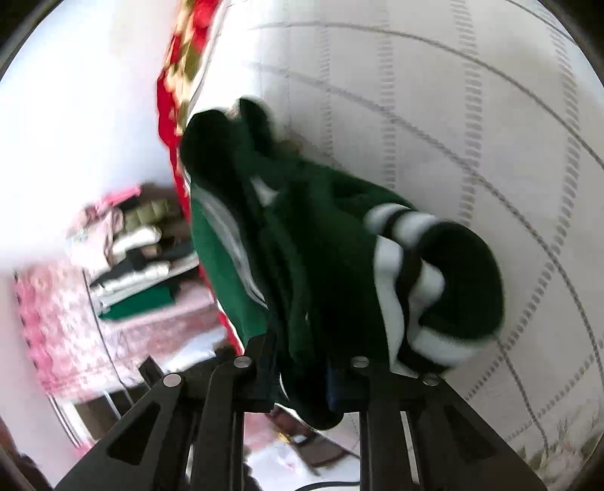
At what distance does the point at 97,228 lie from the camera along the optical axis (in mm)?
1270

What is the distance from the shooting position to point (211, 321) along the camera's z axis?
6.374 feet

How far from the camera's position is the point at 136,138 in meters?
1.23

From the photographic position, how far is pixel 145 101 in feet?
3.25

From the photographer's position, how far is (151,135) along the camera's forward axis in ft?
4.26

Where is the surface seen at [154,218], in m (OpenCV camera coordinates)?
(-1.081, -0.270, 1.532)

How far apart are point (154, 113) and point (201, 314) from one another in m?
1.68

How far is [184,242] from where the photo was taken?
164.9 cm

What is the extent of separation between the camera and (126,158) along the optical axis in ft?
4.38

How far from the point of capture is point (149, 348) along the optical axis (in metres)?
1.60

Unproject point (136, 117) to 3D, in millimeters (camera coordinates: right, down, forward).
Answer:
(-1046, -896, 1057)

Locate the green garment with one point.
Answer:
(302, 246)
